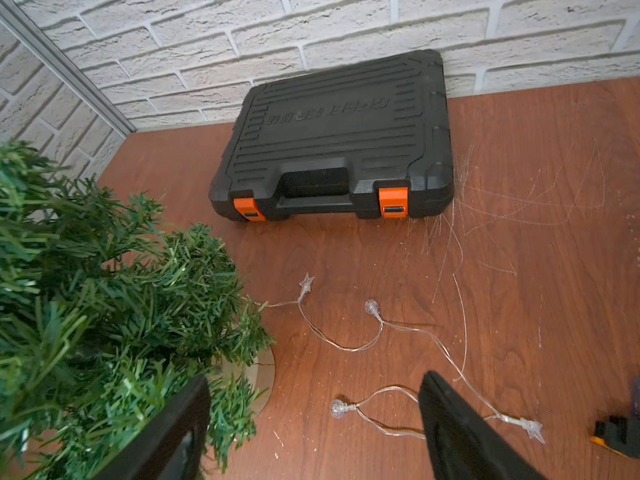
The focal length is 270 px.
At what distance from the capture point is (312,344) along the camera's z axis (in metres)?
0.348

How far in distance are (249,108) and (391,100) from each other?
0.257 m

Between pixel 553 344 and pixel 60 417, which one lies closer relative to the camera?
pixel 60 417

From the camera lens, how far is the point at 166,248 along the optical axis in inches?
7.81

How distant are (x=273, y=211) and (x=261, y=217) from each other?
3.1 centimetres

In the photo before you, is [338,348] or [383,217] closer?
[338,348]

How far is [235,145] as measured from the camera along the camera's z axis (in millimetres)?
451

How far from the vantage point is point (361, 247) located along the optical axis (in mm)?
386

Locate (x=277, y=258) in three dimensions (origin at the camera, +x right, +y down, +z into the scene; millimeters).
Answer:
(-68, 26, 419)

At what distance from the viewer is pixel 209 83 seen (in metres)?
0.578

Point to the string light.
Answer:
(372, 307)

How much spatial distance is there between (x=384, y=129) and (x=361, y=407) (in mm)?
324

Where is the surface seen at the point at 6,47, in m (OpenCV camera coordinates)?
(-0.678, -0.389, 0.562)

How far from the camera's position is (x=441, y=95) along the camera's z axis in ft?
1.195

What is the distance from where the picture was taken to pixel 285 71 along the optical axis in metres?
0.507

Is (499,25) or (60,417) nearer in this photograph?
(60,417)

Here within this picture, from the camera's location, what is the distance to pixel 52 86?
63.5cm

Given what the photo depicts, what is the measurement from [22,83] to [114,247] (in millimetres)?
756
